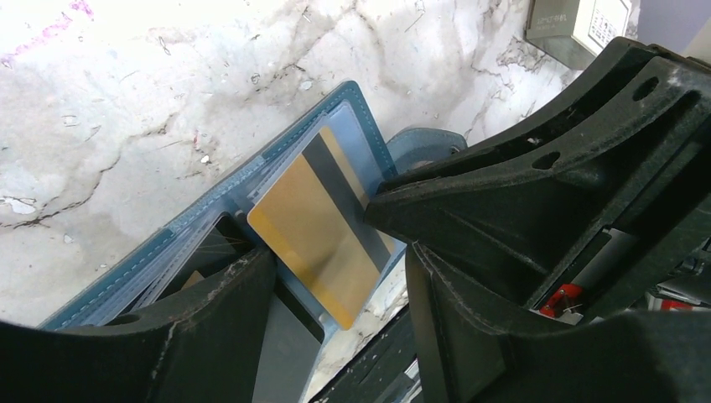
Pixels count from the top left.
**left or right of the jaws: the gold striped card at column 304, row 217
Tell me briefly.**
Left, that's it.

